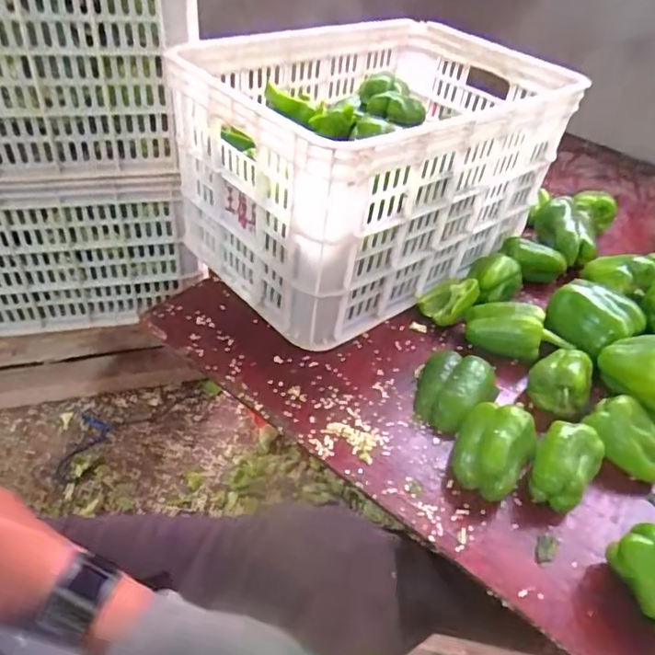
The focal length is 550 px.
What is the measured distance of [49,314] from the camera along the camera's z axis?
3.094ft

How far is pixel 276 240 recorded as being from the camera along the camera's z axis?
0.673 metres

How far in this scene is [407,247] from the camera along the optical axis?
0.717 m

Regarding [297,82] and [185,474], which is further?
[185,474]

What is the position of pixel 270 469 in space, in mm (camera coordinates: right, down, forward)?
(-105, 258, 991)

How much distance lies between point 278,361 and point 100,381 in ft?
1.721

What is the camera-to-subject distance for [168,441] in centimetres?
101.3

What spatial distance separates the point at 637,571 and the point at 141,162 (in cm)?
79.7

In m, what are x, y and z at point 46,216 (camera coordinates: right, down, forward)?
(-0.428, -0.169, 0.830)

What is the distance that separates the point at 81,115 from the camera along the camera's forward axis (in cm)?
74.9

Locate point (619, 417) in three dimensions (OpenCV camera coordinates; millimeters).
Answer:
(328, 101, 612)

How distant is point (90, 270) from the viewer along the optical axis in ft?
2.987

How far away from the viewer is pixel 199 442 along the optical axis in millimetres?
1016

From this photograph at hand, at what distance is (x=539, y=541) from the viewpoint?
561 millimetres

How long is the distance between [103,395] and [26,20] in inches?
25.41

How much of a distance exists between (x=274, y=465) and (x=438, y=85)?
30.17 inches

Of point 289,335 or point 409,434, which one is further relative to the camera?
point 289,335

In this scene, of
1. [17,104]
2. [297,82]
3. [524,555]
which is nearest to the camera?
[524,555]

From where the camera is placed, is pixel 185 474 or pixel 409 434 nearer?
pixel 409 434

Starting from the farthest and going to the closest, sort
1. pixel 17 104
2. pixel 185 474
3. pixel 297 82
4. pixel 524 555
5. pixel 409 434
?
1. pixel 185 474
2. pixel 297 82
3. pixel 17 104
4. pixel 409 434
5. pixel 524 555

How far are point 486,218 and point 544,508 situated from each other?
0.417 metres

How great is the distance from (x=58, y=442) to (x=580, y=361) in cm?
87.2

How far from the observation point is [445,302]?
826 millimetres
